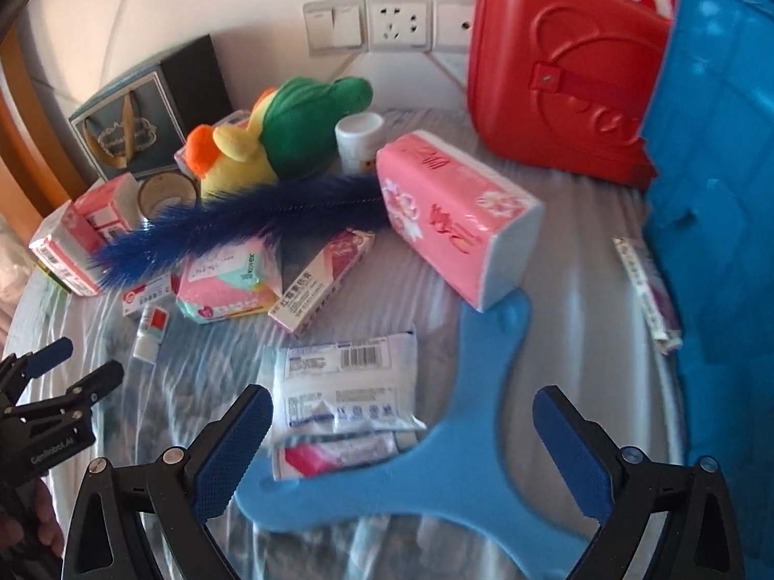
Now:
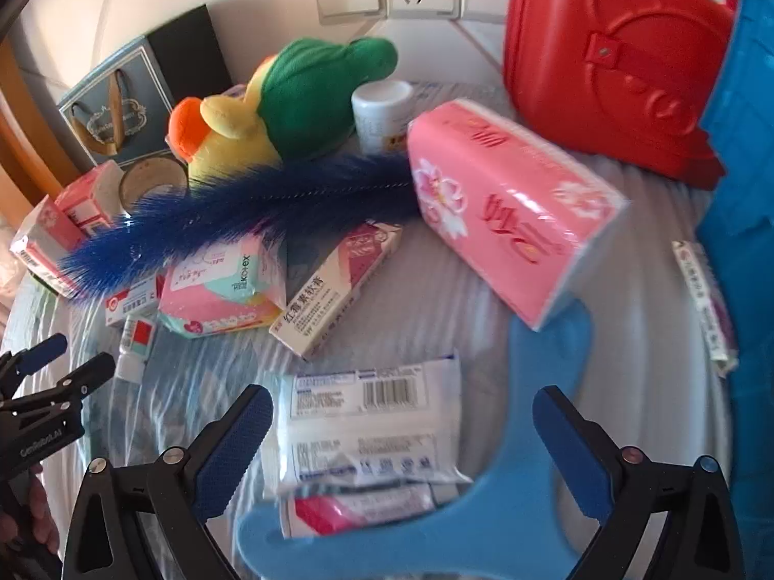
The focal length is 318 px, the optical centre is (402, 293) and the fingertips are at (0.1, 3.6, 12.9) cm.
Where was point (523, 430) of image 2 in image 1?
[469, 391]
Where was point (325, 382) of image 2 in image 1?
[311, 351]
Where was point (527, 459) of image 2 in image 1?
[473, 413]
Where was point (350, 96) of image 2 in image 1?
[334, 127]
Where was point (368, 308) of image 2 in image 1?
[346, 296]
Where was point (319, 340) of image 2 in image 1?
[307, 320]
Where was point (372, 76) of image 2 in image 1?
[352, 110]
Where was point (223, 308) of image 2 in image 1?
[232, 294]
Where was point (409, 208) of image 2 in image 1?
[381, 218]
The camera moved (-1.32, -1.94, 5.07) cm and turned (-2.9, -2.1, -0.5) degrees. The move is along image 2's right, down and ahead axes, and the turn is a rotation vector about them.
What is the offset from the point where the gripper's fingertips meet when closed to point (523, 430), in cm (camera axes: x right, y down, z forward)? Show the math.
Match in image 1: (469, 391)
Lens distortion: too large to triangulate
Depth ~ 14.8 cm
Right of the camera ~ 6.4 cm
Down from the camera ~ 7.2 cm
From the fingertips = (right, down, depth) - fingertips = (6.4, 7.2, 14.8) - (0.1, 3.6, 12.9) = (6.3, 3.6, 1.9) cm
Between the fingers? no
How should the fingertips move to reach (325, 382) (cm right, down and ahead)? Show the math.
Match in image 1: (311, 351)
Lens distortion: small
Corrected for the turn = (311, 351) rotated by (2.9, 2.1, 0.5) degrees = (324, 333)
Shift in y = 333 - 382 = -49 px
Pixels from centre = 333 - 293 = 40 px
Depth = (focal length * move down - pixels from centre * move ahead) / shift = (318 * (-1.94) - 40 * 5.07) / (-49) = (-616.92 - 202.8) / (-49) = -819.72 / (-49) = 16.7 cm
Right of the camera ~ -4.3 cm
Down from the camera ~ 4.9 cm
From the fingertips = (right, down, depth) - fingertips = (-4.3, 4.9, 16.7) - (0.1, 3.6, 12.9) = (-4.4, 1.3, 3.8) cm
Between the fingers? no
